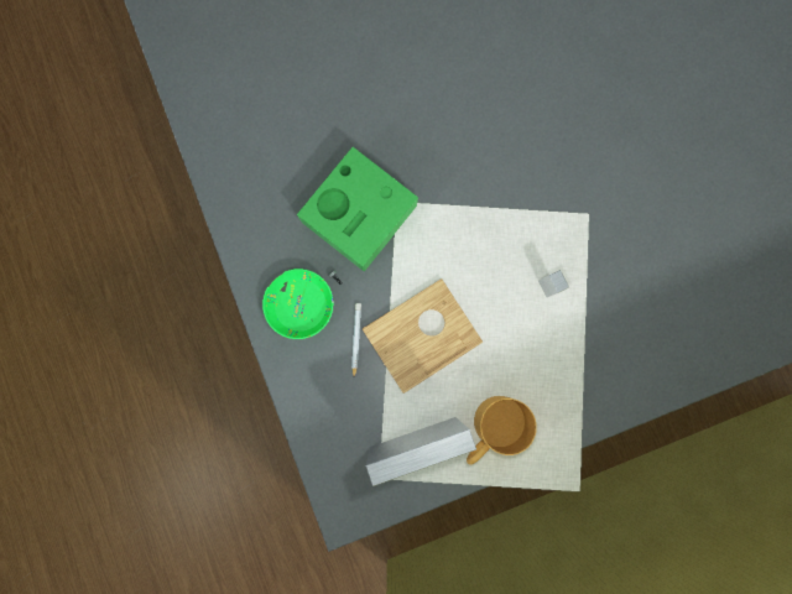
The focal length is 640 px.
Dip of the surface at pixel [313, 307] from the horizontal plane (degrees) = 0
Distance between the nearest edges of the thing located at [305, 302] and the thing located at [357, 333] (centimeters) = 4
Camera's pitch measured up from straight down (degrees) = 6
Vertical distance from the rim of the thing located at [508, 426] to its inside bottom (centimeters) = 7
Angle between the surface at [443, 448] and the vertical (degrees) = 90
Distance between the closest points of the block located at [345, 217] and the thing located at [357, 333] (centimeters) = 5
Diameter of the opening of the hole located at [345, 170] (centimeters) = 2
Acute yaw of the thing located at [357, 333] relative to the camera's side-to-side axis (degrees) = 87
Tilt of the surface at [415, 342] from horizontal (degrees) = 0
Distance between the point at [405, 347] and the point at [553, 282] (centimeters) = 25
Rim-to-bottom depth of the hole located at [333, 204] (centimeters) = 2
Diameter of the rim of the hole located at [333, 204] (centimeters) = 5
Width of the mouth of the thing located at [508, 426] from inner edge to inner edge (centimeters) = 8
